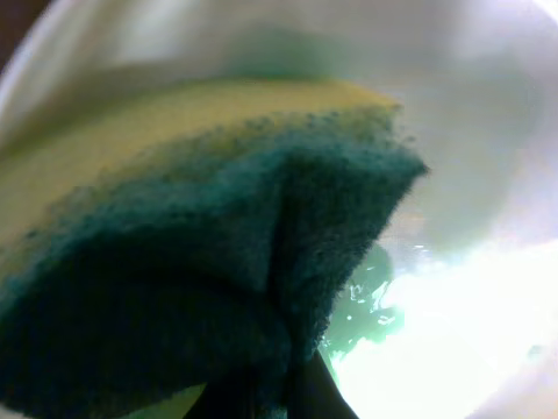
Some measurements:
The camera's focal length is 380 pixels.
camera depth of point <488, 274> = 11.5cm
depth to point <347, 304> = 10.5cm
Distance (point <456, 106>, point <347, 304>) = 5.9cm
